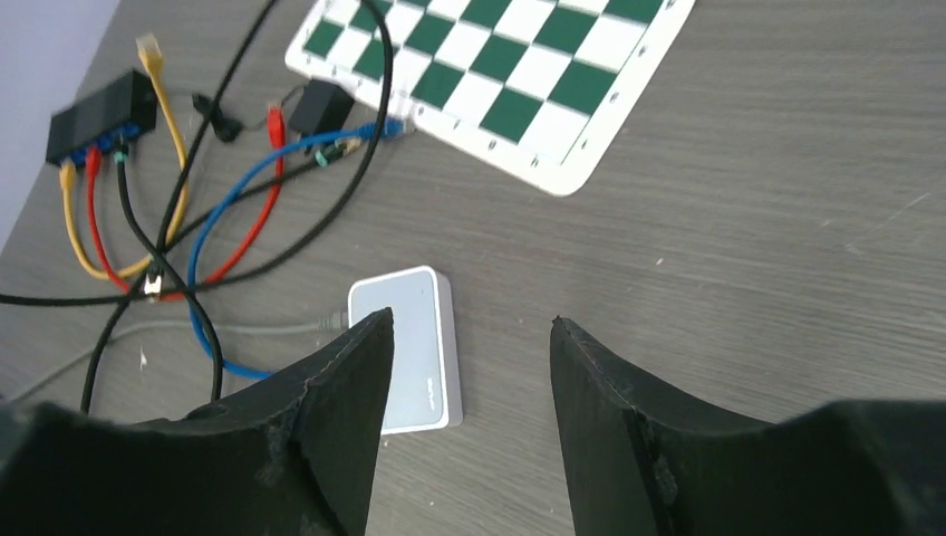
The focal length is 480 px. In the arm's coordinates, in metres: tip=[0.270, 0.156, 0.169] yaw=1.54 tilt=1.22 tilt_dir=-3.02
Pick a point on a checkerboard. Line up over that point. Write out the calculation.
Checkerboard: pixel (523, 73)
Spot straight below the gripper: (573, 372)
Gap right in the picture ~ -0.022 m
Gap up in the picture ~ 0.215 m
Picture right, in the arm's axes = (cos(yaw), sin(yaw)) = (cos(1.54), sin(1.54)) = (0.031, 1.000)
Picture up, in the arm's axes = (-sin(yaw), cos(yaw)) = (-1.000, 0.031)
Move = gap right * picture right + gap up * picture up = -0.022 * (0.031, 1.000) + 0.215 * (-1.000, 0.031) = (-0.216, -0.015) m
New position = tip + move = (0.270, 0.156) + (-0.216, -0.015) = (0.054, 0.141) m
Distance to move = sqrt((-0.216)**2 + (-0.015)**2) = 0.217 m
Lined up before the move (within 0.02 m)? 0.217 >= 0.02, so no
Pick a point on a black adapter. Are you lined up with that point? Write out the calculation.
Black adapter: pixel (324, 108)
Spot straight below the gripper: (573, 372)
Gap right in the picture ~ -0.183 m
Gap up in the picture ~ 0.212 m
Picture right, in the arm's axes = (cos(yaw), sin(yaw)) = (cos(1.54), sin(1.54)) = (0.031, 1.000)
Picture up, in the arm's axes = (-sin(yaw), cos(yaw)) = (-1.000, 0.031)
Move = gap right * picture right + gap up * picture up = -0.183 * (0.031, 1.000) + 0.212 * (-1.000, 0.031) = (-0.218, -0.176) m
New position = tip + move = (0.270, 0.156) + (-0.218, -0.176) = (0.052, -0.020) m
Distance to move = sqrt((-0.218)**2 + (-0.176)**2) = 0.280 m
Lined up (within 0.02 m)? 0.280 >= 0.02, so no
